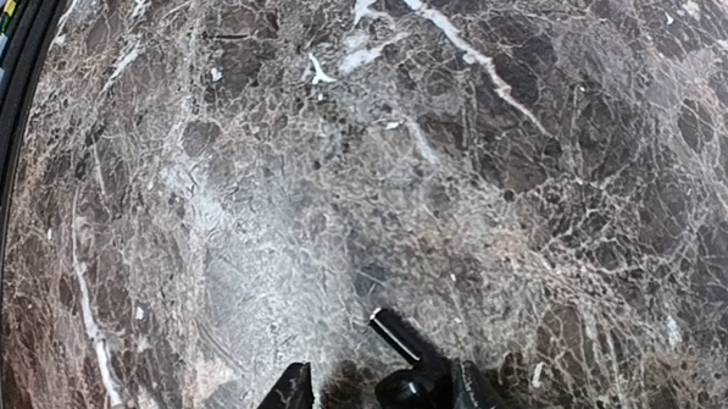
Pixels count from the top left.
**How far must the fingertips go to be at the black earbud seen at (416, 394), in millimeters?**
10

